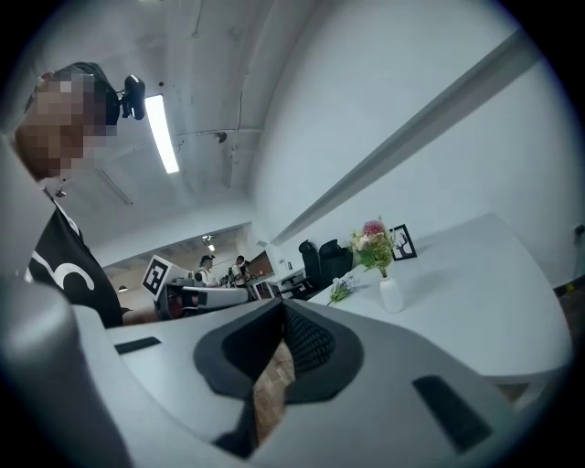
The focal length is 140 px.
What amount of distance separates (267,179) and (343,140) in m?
1.579

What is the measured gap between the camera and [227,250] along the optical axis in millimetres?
4518

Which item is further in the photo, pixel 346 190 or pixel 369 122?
pixel 346 190

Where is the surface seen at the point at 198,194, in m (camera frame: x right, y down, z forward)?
(-2.054, -0.929, 2.828)

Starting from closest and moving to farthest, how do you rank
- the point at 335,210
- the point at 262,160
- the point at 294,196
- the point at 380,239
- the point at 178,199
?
the point at 380,239 < the point at 335,210 < the point at 294,196 < the point at 262,160 < the point at 178,199

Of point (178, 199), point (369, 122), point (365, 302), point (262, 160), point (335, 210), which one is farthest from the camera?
point (178, 199)

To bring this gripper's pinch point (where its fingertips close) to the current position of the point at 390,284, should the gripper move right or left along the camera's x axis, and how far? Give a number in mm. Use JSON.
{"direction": "right", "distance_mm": 319}

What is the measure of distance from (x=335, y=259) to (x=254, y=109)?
2253 millimetres

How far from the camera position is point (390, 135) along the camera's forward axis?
2.167 ft

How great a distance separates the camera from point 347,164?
1014mm

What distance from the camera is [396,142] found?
739mm

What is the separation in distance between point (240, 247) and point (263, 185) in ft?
9.096

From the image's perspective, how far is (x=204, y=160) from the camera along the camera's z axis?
2183mm

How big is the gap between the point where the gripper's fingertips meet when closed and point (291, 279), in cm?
217.3

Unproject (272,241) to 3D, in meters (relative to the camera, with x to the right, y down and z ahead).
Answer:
(-0.320, 0.166, 3.010)

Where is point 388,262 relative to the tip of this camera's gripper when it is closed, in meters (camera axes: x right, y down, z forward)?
(0.323, 0.036, 0.263)

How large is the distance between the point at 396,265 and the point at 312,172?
1171mm

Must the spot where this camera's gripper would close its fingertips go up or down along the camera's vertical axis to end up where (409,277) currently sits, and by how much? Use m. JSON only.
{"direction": "down", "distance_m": 0.137}

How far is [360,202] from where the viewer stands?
1.179m

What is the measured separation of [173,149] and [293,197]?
69.04 inches

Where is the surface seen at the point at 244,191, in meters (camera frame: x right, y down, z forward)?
(-1.074, -1.072, 3.302)

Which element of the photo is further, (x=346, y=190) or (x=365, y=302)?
(x=346, y=190)

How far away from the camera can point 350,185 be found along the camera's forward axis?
121.6 centimetres

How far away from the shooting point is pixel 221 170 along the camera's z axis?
2.671 m

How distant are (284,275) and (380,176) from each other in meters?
2.016

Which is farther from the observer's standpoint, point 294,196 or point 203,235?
point 203,235

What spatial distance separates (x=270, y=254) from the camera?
3.299m
